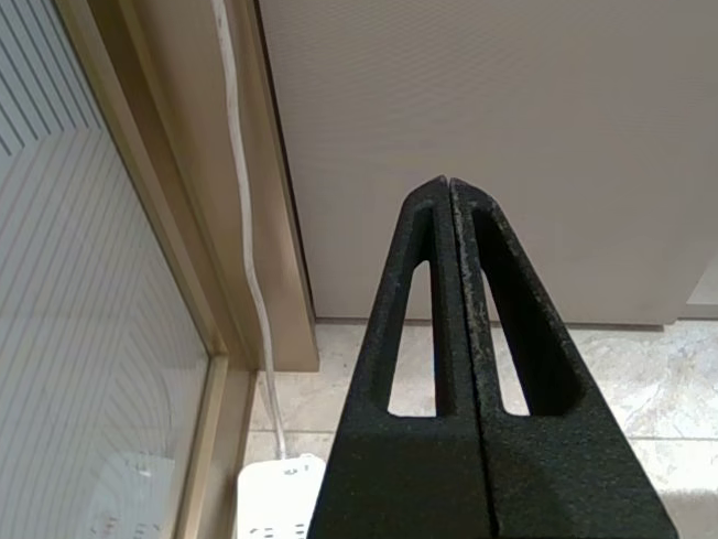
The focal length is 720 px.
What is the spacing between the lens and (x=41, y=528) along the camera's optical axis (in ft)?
1.316

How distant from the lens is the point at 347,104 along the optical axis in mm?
556

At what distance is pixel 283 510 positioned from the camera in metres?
0.700

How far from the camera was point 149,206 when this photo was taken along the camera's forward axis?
0.514 metres

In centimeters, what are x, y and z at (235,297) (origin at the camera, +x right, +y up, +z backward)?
(-12.0, -2.6, -68.8)

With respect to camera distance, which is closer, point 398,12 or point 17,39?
point 17,39

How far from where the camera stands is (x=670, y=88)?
521 mm

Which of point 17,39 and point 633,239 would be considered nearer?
point 17,39

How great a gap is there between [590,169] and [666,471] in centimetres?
34.2

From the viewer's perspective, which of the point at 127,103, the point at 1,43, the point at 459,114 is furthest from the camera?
the point at 459,114

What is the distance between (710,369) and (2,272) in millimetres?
725

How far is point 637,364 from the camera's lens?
0.799 m

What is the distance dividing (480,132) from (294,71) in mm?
157

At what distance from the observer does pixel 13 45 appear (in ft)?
1.105

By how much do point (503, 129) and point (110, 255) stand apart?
312 millimetres

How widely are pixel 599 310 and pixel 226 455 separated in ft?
1.405

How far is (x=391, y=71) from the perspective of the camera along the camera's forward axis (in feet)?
1.721

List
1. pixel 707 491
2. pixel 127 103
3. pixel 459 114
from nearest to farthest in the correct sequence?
pixel 127 103, pixel 459 114, pixel 707 491

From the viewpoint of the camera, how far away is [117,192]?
1.546 ft

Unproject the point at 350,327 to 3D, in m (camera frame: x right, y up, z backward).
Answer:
(-0.012, -0.068, -0.854)

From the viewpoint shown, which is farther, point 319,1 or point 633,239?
point 633,239

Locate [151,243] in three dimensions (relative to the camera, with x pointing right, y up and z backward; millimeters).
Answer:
(-154, 20, -533)

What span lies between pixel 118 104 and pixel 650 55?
14.32 inches
